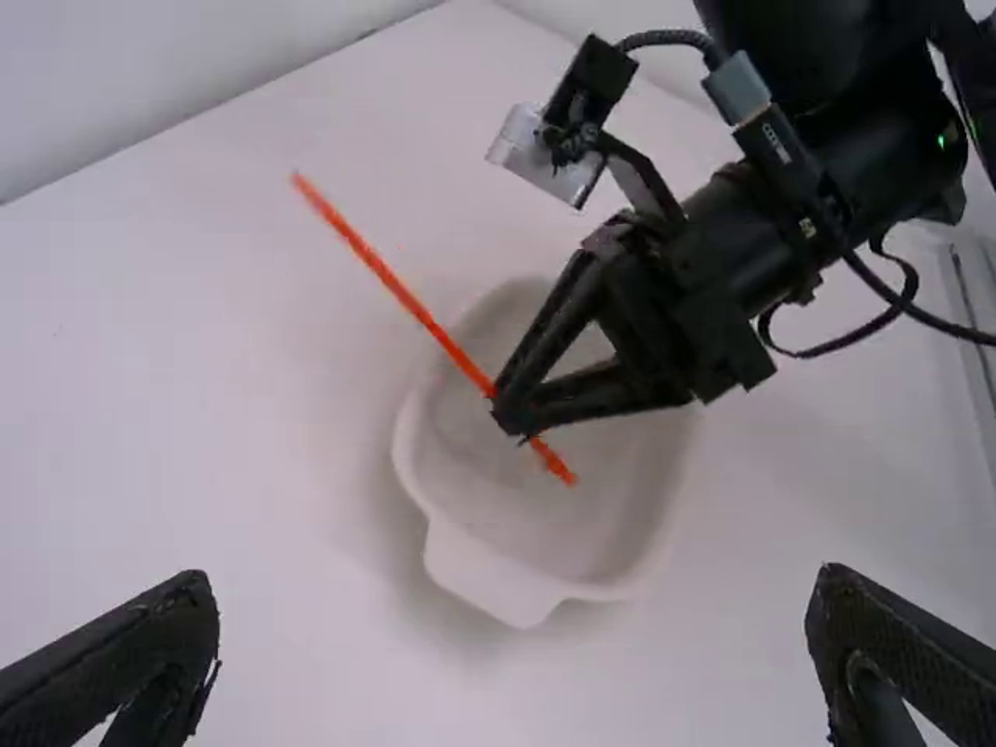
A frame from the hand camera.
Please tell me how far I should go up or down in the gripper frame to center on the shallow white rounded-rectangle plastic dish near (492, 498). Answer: 4.9 in down.
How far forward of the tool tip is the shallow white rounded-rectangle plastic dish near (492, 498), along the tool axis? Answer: Roughly 7.4 in.
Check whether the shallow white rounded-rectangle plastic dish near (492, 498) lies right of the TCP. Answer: No.
